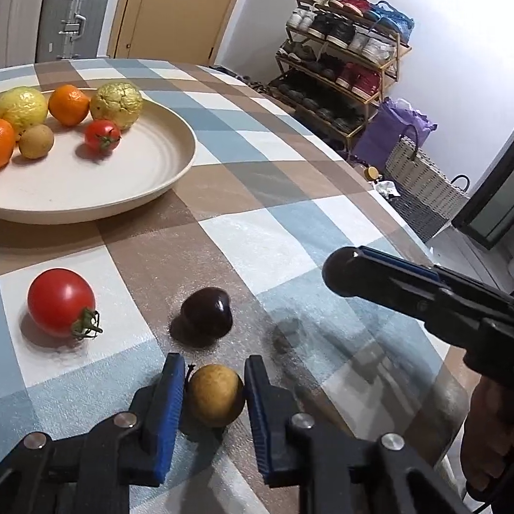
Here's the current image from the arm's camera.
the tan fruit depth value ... 0.118 m
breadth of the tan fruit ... 0.026 m
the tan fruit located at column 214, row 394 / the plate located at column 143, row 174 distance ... 0.193 m
